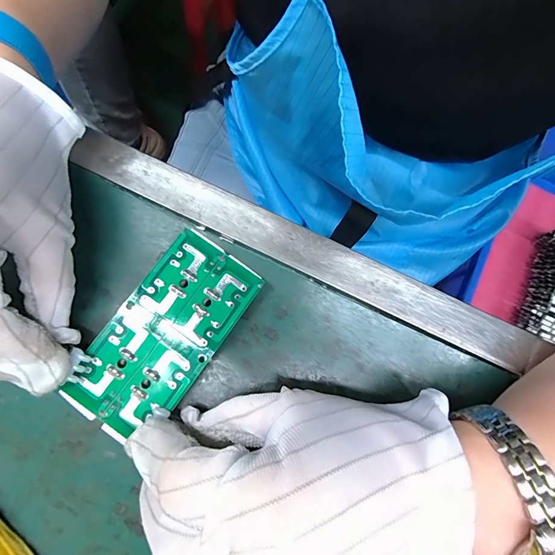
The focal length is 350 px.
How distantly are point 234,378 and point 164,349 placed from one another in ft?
0.133

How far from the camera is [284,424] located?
0.451ft

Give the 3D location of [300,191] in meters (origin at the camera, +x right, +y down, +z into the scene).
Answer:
(0.023, -0.088, 0.353)

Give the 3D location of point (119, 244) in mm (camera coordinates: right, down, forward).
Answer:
(-91, -19, 199)

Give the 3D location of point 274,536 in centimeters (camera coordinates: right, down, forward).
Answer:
(-0.1, 7.7, 10.2)

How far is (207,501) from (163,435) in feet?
0.140

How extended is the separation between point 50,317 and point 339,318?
5.76 inches

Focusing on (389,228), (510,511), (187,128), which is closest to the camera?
(510,511)

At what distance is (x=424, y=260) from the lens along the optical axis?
377mm

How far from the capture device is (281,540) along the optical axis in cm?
10.1

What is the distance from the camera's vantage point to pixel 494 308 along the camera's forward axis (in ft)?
3.219

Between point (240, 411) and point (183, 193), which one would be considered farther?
point (183, 193)

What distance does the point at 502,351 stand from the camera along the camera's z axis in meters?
0.188

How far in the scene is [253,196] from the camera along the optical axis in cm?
38.2

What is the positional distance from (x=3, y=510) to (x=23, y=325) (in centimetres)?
10.0

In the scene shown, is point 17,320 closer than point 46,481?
Yes

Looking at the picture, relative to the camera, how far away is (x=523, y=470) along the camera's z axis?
0.125m

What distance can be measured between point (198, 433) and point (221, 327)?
0.051 meters

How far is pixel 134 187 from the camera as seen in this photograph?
0.204 metres

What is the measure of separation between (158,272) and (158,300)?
1.5 centimetres

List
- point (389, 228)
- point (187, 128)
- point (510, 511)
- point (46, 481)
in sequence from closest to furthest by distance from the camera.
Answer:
point (510, 511) → point (46, 481) → point (389, 228) → point (187, 128)

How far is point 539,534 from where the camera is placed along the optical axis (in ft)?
0.391

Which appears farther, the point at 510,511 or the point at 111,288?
the point at 111,288
